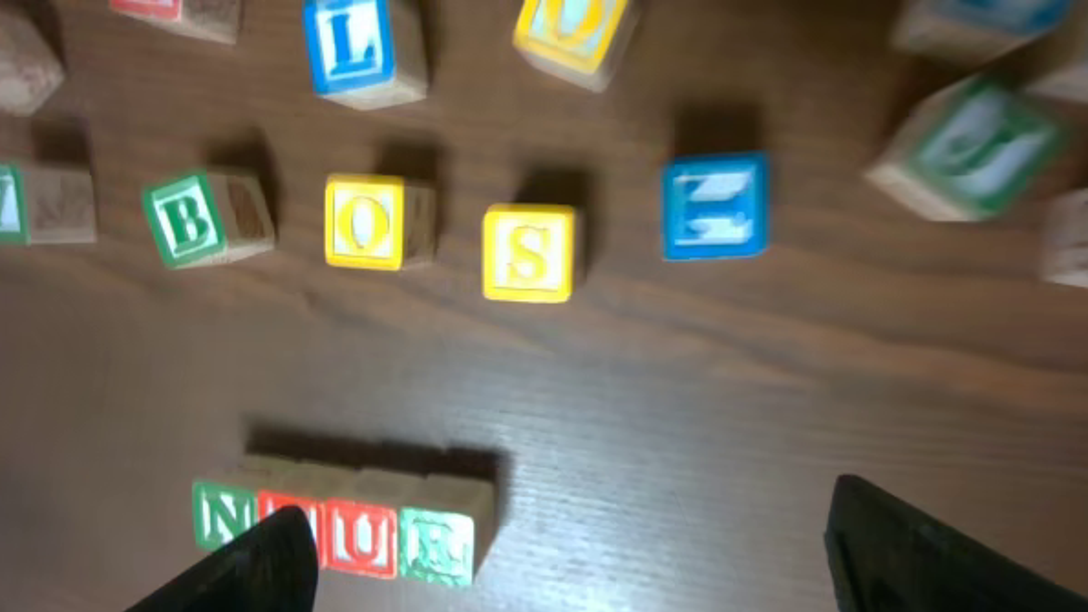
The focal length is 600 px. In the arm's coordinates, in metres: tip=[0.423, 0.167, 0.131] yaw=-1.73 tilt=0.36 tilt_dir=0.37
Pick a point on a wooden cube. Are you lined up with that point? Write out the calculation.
Wooden cube: at (381, 209)
Spot straight below the gripper: (621, 373)
Offset right in the picture ≈ -0.082 m
Offset up in the picture ≈ 0.062 m
Picture right, in the arm's axes = (cos(yaw), sin(yaw)) = (cos(-1.73), sin(-1.73)) = (-0.159, -0.987)
Picture up, in the arm's axes = (-sin(yaw), cos(yaw)) = (0.987, -0.159)
Move = offset right × picture right + offset up × picture up = -0.082 × (-0.159, -0.987) + 0.062 × (0.987, -0.159) = (0.074, 0.071) m
Goal = tip + move = (0.423, 0.167) + (0.074, 0.071) = (0.497, 0.238) m
Distance to move = √(0.074² + 0.071²) = 0.103 m
Lined up (within 0.02 m)? 0.103 ≥ 0.02, so no
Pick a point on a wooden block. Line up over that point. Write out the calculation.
Wooden block: at (205, 211)
Spot straight below the gripper: (621, 373)
Offset right in the picture ≈ -0.153 m
Offset up in the picture ≈ 0.062 m
Picture right, in the arm's axes = (cos(yaw), sin(yaw)) = (cos(-1.73), sin(-1.73)) = (-0.159, -0.987)
Picture up, in the arm's axes = (-sin(yaw), cos(yaw)) = (0.987, -0.159)
Move = offset right × picture right + offset up × picture up = -0.153 × (-0.159, -0.987) + 0.062 × (0.987, -0.159) = (0.086, 0.141) m
Goal = tip + move = (0.423, 0.167) + (0.086, 0.141) = (0.509, 0.308) m
Distance to move = √(0.086² + 0.141²) = 0.165 m
Lined up to begin with (within 0.02 m)? 0.165 ≥ 0.02, so no
